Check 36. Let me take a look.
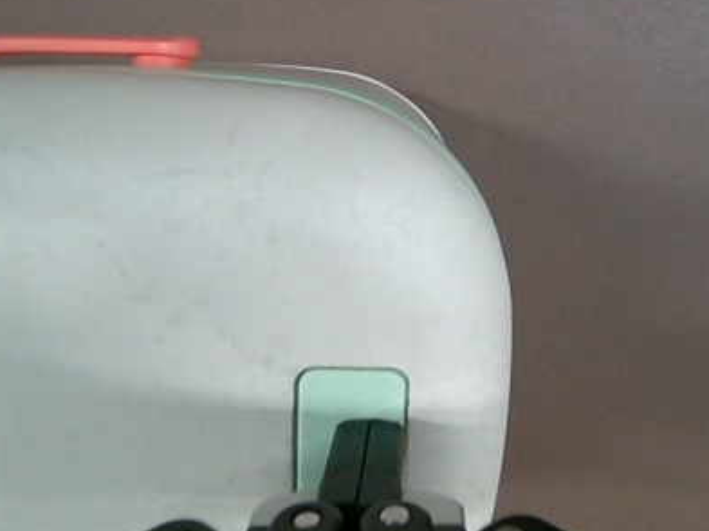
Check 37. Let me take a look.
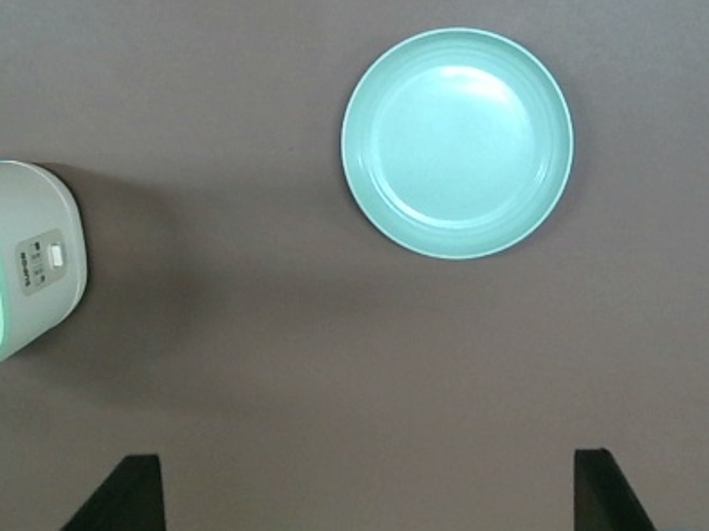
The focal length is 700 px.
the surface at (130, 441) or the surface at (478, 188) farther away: The surface at (130, 441)
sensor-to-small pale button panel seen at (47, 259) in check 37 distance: 593 millimetres
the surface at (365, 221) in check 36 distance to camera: 148 millimetres
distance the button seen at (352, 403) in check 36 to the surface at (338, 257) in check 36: 34 millimetres
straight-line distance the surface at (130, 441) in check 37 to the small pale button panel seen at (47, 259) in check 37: 222 millimetres
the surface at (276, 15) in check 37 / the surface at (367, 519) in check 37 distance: 488 millimetres
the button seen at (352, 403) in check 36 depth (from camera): 158 millimetres
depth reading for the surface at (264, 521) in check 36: 121 millimetres
